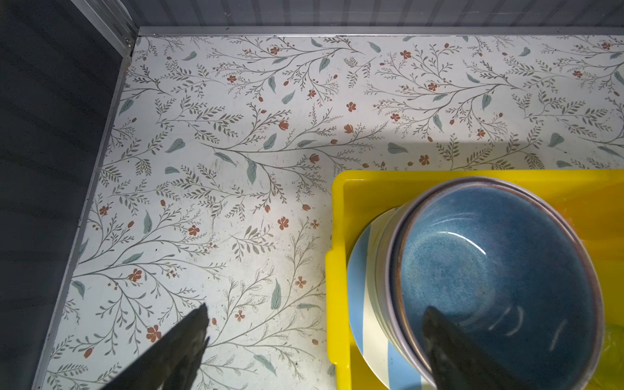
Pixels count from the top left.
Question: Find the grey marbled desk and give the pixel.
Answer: This photo doesn't show any grey marbled desk.

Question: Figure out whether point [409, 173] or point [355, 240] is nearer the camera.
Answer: Between point [355, 240] and point [409, 173], the one more in the foreground is point [409, 173].

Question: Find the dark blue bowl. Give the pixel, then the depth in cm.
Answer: [489, 270], 20.5 centimetres

